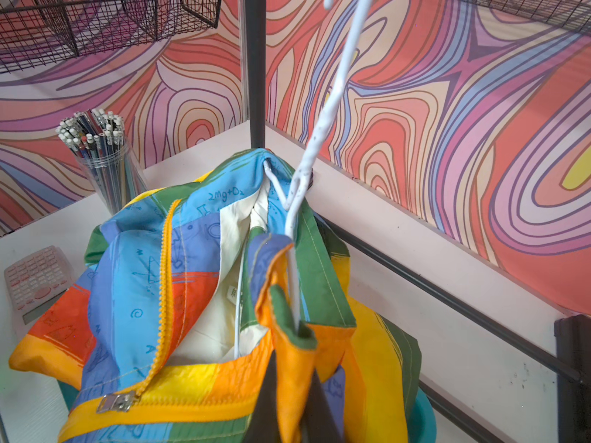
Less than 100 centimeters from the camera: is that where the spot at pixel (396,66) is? Yes.
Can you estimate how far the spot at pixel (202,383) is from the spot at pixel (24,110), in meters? I get 0.582 meters.
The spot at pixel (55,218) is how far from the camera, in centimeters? Close to 47.6 centimeters.
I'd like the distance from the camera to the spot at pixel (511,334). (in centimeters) Around 41.0 centimeters.
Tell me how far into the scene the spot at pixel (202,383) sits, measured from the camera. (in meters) Its depth is about 0.145 meters.
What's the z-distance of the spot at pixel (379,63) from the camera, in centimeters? 51.9 centimeters.
